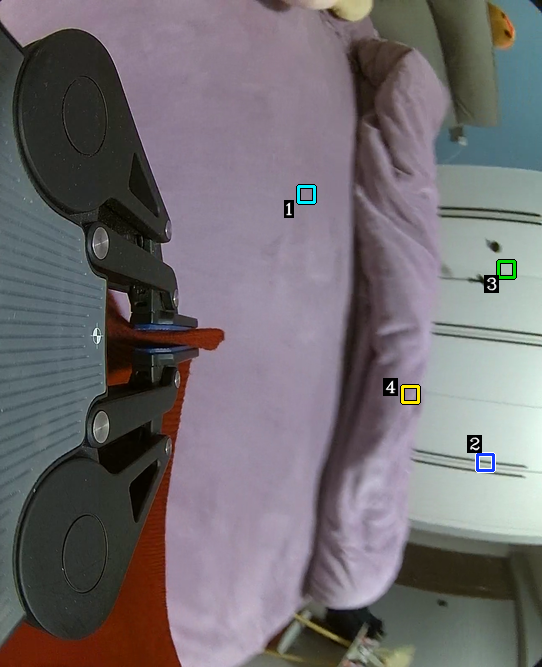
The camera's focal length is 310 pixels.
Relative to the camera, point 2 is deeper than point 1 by 955 millimetres.
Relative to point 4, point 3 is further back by 881 millimetres.
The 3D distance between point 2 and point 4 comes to 1451 millimetres.
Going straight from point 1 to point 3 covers 1745 millimetres.
